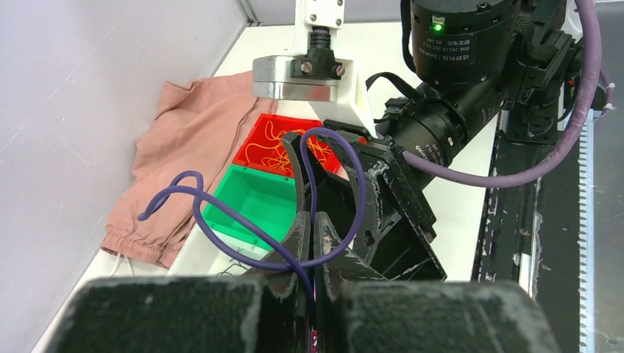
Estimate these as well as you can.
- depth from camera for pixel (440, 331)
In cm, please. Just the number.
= 3.0
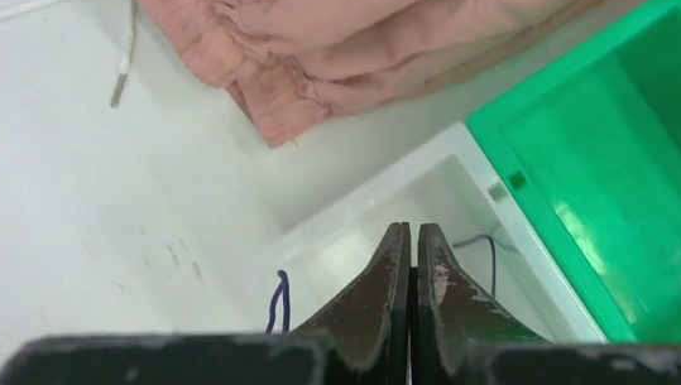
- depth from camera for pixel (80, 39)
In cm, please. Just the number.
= 33.9
